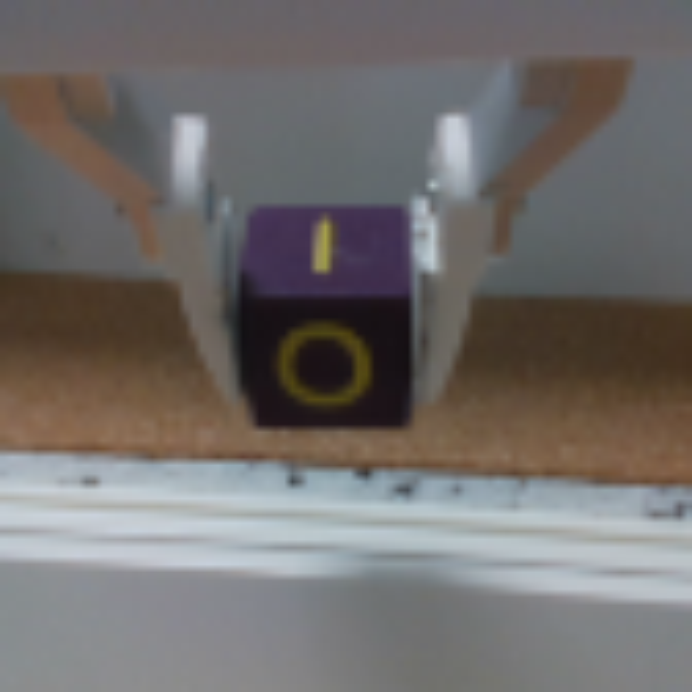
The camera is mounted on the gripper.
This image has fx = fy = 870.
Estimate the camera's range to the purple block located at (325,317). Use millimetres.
184 millimetres
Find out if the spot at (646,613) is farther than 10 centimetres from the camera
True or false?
true
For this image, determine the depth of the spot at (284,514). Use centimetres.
25.6 centimetres
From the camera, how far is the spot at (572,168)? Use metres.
0.539 metres
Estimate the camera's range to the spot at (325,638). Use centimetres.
22.7 centimetres
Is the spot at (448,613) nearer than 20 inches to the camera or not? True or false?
true
